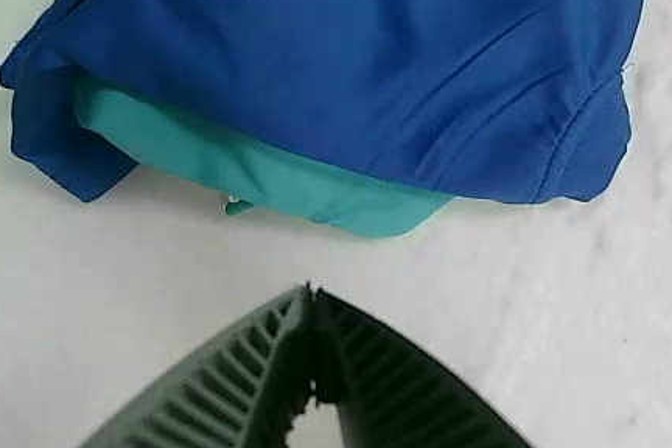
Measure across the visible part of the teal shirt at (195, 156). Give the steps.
True span ≈ 13.8 cm
Edges: (75, 116), (413, 228)
Span in pixels = √((413 − 75)² + (228 − 116)²) = 356 px
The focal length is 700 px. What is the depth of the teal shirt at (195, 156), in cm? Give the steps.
Depth = focal length × true span ÷ span in pixels = 700 × 13.8 ÷ 356 = 27.1 cm
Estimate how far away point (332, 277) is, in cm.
30.1
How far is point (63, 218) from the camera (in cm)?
33.5
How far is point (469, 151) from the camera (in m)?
0.27
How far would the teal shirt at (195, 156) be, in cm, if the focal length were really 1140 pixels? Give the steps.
Depth = focal length × true span ÷ span in pixels = 1140 × 13.8 ÷ 356 = 44.2 cm
